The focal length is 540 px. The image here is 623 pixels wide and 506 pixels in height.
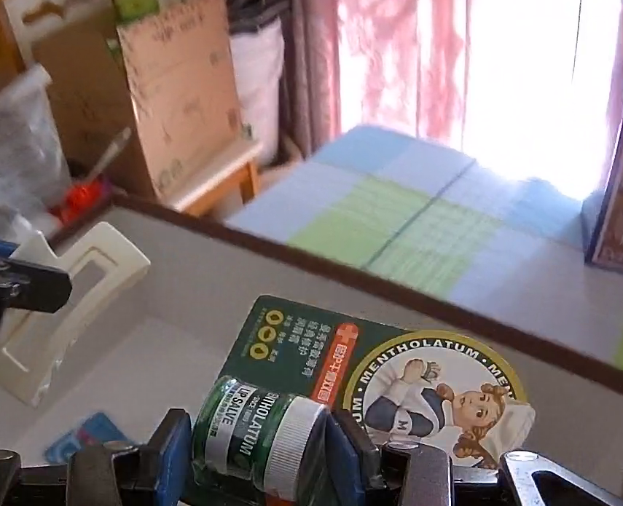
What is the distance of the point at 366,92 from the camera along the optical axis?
61.72 inches

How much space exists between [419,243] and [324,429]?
36.1 cm

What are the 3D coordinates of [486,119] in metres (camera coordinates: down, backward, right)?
(-0.375, -1.436, 0.490)

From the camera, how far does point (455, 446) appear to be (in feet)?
0.514

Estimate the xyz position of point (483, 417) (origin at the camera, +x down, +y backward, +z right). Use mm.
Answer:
(51, -162, 56)

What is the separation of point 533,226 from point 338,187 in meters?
0.200

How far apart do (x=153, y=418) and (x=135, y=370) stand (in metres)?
0.047

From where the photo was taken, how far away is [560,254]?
460mm

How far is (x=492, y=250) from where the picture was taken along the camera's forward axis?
1.536 ft

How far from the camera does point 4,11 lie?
1046 millimetres

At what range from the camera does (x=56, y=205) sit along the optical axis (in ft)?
3.295

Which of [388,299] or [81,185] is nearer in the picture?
[388,299]

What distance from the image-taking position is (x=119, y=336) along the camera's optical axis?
39.1 cm

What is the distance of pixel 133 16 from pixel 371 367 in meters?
1.301

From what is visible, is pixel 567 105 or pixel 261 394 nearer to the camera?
pixel 261 394

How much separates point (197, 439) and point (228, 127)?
1.293 m

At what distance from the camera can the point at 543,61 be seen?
4.369 feet

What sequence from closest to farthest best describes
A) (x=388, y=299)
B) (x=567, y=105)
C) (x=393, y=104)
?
(x=388, y=299), (x=567, y=105), (x=393, y=104)

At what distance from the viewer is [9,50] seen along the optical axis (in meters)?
1.089

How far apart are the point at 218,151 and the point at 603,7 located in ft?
3.700

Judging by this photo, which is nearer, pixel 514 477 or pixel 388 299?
pixel 514 477

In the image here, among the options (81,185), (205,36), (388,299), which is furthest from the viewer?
(205,36)

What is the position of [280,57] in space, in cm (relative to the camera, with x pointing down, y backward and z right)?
(-54.9, -145.4, -7.7)
